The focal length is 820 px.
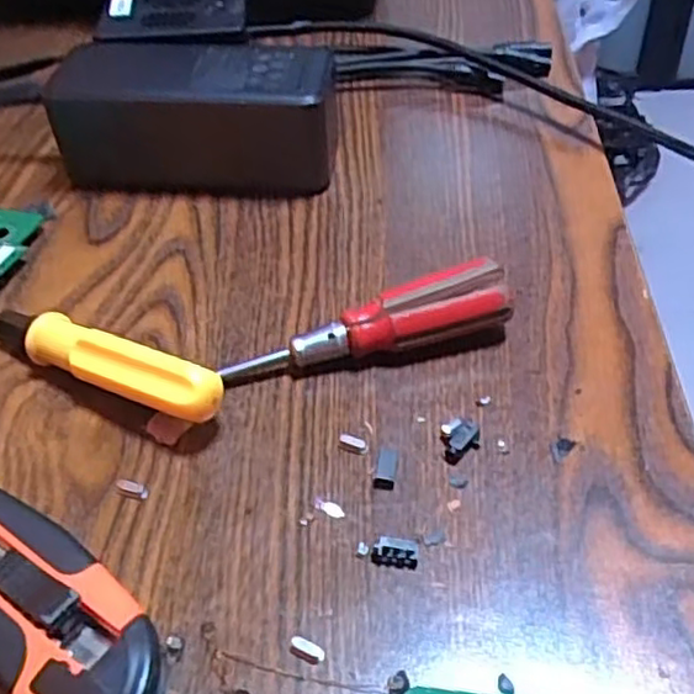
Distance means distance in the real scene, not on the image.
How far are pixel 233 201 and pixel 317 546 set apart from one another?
186 millimetres

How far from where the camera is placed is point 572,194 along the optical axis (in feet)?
1.265

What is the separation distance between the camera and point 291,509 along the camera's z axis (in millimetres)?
266

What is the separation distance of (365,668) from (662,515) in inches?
4.20

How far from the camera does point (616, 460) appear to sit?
0.905ft

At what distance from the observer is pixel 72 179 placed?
0.396m

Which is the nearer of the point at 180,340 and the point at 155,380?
the point at 155,380

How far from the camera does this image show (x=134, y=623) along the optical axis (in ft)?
0.732

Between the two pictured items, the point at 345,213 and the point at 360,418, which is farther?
the point at 345,213

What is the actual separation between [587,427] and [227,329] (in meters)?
0.142

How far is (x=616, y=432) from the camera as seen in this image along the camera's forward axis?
0.932 feet

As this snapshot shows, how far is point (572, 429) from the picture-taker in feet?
0.939

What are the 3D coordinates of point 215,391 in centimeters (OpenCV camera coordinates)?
(-4.5, 1.5, 27.7)

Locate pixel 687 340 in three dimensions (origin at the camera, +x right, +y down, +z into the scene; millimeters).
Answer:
(536, -10, 1287)

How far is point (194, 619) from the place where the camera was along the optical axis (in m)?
0.241

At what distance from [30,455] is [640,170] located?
1.450 meters

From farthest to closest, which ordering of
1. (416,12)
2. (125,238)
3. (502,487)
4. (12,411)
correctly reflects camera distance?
(416,12) > (125,238) > (12,411) > (502,487)

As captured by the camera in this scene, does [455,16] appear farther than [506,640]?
Yes

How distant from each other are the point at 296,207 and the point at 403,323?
106 millimetres

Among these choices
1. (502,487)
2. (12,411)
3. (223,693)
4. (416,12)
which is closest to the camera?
(223,693)

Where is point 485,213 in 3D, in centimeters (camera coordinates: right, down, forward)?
(6.3, -6.1, 37.5)

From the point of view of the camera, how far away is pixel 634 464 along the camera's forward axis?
275mm

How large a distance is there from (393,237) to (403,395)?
0.298 feet
